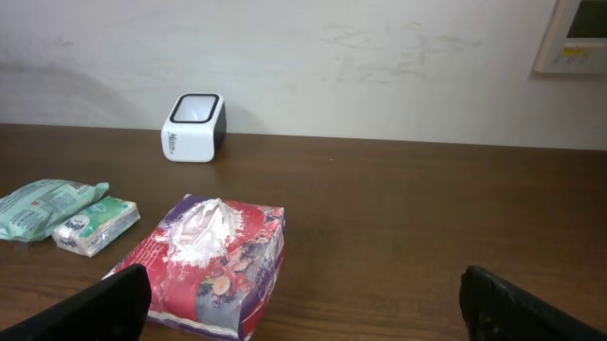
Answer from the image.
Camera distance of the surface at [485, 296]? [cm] 8.2 cm.
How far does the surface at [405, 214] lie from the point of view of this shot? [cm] 40.4 cm.
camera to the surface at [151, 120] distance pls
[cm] 66.3 cm.
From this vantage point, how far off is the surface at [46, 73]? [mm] 635 mm.
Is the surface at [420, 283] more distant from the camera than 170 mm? Yes.
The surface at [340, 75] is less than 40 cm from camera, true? No.
